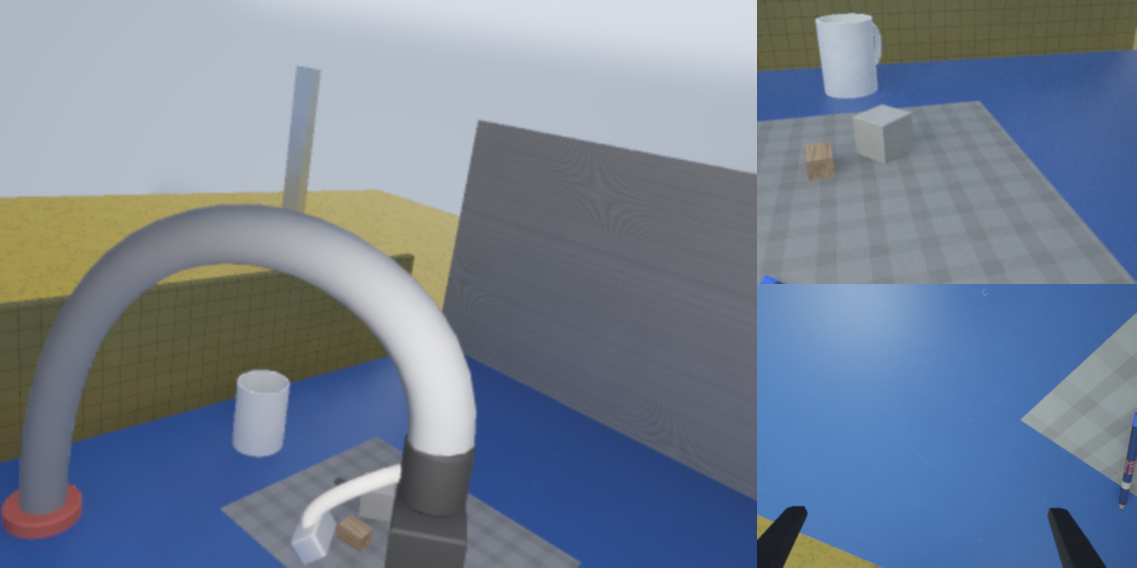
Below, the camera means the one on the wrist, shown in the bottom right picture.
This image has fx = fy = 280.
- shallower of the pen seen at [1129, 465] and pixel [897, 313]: pixel [897, 313]
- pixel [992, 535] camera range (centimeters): 34.5
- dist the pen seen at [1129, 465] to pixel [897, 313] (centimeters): 23.7
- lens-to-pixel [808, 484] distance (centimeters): 31.0
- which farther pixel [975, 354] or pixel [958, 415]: pixel [958, 415]
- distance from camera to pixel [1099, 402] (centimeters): 22.3
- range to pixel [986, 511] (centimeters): 31.7
